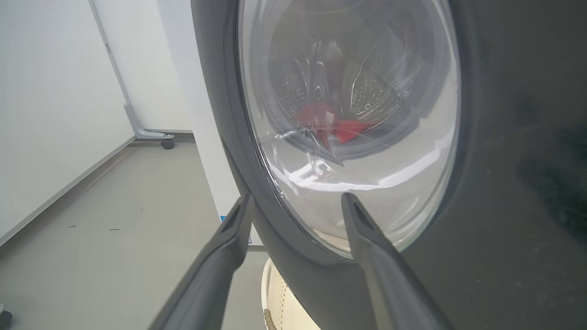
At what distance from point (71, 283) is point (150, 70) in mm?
810

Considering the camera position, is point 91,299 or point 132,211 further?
point 132,211

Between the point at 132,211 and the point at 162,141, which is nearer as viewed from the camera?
the point at 132,211

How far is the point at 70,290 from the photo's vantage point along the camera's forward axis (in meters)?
0.50

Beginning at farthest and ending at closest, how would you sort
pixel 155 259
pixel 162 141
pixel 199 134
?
pixel 162 141
pixel 155 259
pixel 199 134

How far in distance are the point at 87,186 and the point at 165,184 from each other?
1.023 feet

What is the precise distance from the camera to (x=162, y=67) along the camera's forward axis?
36.76 inches

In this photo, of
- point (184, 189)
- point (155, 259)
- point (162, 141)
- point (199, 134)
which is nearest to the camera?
point (199, 134)

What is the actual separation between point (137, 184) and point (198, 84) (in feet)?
2.25

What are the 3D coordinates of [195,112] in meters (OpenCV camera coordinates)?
(-0.174, -0.084, 0.402)

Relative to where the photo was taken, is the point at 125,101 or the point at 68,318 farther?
the point at 125,101

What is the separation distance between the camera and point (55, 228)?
0.66m

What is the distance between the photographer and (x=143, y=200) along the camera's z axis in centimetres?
76.9

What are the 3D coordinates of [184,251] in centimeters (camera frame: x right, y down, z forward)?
(-29.0, 24.9, 59.7)

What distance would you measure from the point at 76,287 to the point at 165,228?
9.13 inches

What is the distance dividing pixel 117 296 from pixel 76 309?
0.09 m

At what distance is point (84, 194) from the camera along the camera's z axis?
801 mm

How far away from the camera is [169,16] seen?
32.6cm

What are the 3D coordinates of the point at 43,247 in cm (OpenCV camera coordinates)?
(-71.5, 25.4, 60.1)

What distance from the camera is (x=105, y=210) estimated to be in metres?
0.74

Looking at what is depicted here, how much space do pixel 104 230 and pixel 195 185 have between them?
11.67 inches

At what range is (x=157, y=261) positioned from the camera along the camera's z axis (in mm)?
572

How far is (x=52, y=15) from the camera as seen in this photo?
0.70 metres
